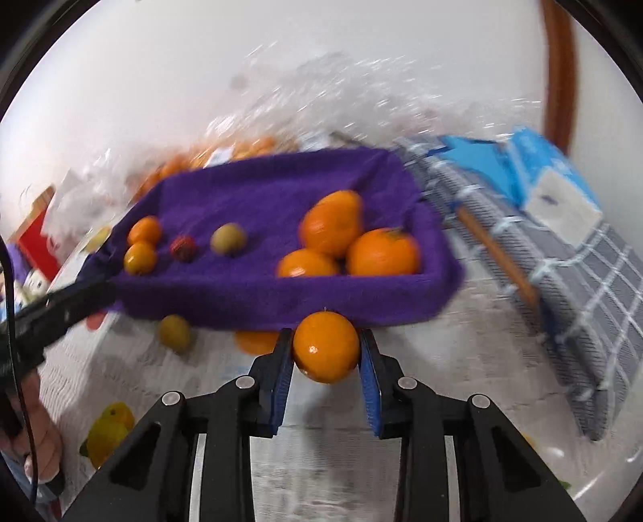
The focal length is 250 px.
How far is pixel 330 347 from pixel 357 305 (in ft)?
0.122

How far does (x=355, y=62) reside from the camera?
11.68 inches

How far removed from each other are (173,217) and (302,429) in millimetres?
280

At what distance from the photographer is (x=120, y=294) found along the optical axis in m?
0.149

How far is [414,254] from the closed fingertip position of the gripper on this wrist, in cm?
6.8

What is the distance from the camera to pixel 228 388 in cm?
7.2

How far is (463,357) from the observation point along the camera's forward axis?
12.2 centimetres

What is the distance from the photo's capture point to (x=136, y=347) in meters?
0.145

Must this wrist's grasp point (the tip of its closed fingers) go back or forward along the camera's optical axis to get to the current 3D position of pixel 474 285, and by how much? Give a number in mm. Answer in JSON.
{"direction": "forward", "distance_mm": 26}

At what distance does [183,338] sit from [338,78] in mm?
408

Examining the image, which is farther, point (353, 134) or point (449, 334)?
point (353, 134)

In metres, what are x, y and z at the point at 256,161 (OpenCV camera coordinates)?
(-0.086, -0.138, 0.276)

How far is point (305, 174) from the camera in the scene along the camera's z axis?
10.70 inches

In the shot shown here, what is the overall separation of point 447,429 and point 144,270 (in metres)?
0.245

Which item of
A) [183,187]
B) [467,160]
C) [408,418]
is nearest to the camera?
[408,418]

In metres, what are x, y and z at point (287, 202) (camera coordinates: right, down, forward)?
(-0.039, -0.073, 0.244)

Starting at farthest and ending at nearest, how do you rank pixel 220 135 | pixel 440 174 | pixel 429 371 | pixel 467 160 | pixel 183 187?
pixel 220 135, pixel 183 187, pixel 467 160, pixel 440 174, pixel 429 371

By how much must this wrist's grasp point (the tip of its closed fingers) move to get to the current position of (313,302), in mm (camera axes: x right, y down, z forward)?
(-8, -21, 1)

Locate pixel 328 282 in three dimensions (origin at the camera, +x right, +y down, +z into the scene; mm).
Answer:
(1, 5, 124)

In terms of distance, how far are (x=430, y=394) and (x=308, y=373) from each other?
0.052 m

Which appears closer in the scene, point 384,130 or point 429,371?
point 429,371

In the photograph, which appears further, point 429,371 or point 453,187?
point 453,187

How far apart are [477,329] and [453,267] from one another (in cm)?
4.7

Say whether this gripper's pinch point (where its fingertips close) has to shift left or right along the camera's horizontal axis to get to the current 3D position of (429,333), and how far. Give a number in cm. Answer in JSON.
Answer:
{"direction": "right", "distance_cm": 6.1}

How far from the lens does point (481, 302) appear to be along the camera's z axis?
144 millimetres

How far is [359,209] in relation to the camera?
0.601ft

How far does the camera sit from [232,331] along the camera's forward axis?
0.151 m
